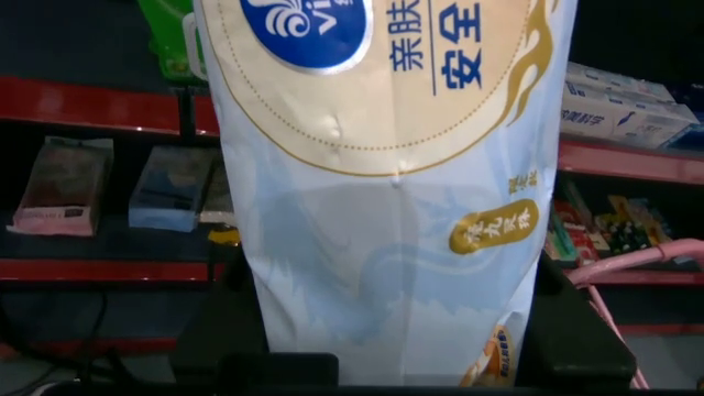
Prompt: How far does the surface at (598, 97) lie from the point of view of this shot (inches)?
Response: 17.4 in

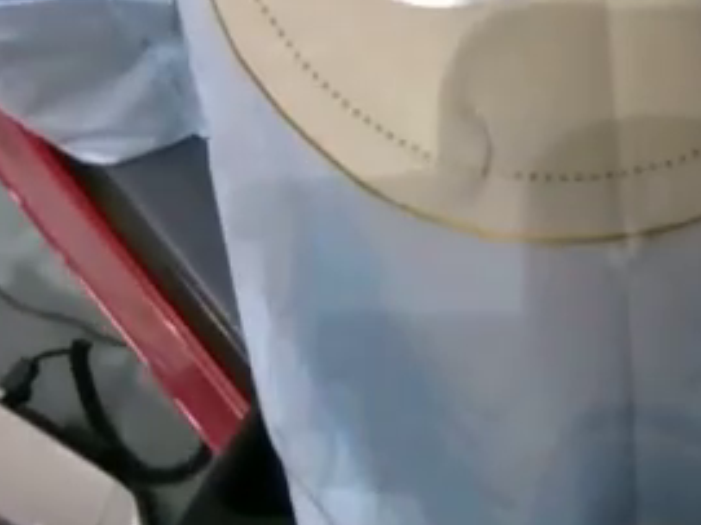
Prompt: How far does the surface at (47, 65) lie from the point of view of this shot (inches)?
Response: 8.6 in

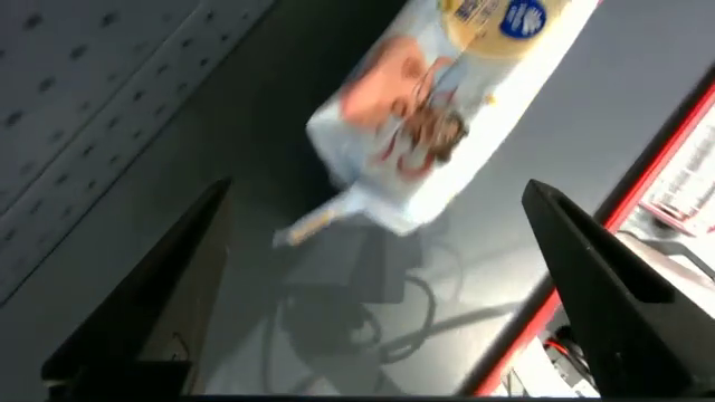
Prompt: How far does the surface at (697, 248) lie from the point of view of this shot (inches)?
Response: 41.0 in

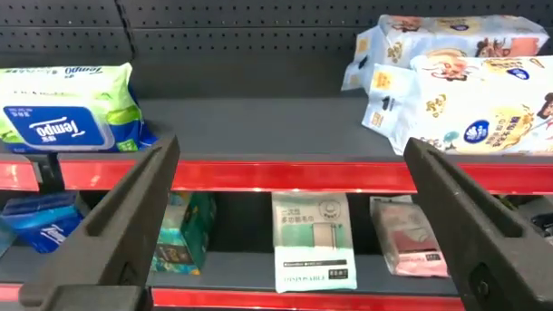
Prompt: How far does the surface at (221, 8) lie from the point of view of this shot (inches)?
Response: 21.4 in

